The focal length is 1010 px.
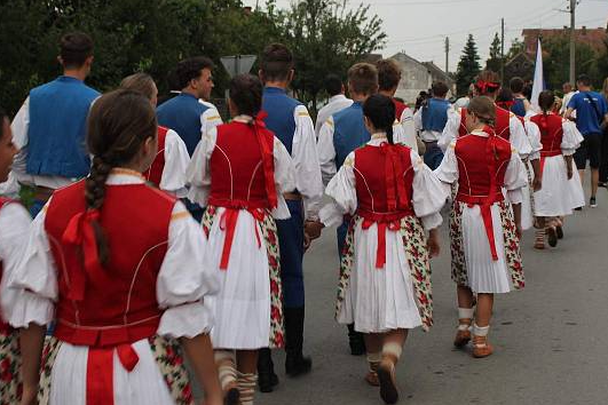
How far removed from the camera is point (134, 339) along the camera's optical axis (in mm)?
3242

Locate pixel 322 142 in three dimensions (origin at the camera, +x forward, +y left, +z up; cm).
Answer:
(772, -14, 46)

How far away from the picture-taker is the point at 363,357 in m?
7.42

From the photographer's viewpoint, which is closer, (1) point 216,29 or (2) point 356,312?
(2) point 356,312

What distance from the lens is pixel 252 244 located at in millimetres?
5935

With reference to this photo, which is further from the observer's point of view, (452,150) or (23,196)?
(23,196)

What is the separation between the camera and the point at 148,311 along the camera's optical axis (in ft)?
10.7

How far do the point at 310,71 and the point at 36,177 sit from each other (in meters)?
44.7

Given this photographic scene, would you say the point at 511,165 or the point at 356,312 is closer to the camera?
the point at 356,312

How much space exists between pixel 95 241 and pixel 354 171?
340cm

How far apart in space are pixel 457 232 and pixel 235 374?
8.22 feet

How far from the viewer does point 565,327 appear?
26.8 feet

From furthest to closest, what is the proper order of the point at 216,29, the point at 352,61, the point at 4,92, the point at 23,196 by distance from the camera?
the point at 352,61
the point at 216,29
the point at 4,92
the point at 23,196

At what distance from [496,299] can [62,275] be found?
267 inches

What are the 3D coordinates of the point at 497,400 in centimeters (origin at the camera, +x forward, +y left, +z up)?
(628, -121, -124)

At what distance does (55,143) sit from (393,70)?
10.4 ft

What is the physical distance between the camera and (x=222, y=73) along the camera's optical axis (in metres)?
39.6

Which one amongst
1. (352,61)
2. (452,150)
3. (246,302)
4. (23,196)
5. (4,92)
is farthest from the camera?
(352,61)

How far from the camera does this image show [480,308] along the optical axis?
295 inches

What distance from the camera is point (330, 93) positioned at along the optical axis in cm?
1030

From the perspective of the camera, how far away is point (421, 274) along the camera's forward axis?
6361 millimetres

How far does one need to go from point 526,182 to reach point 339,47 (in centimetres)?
4394

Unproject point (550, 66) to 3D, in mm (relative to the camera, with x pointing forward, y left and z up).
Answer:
(74569, -18392, 10137)
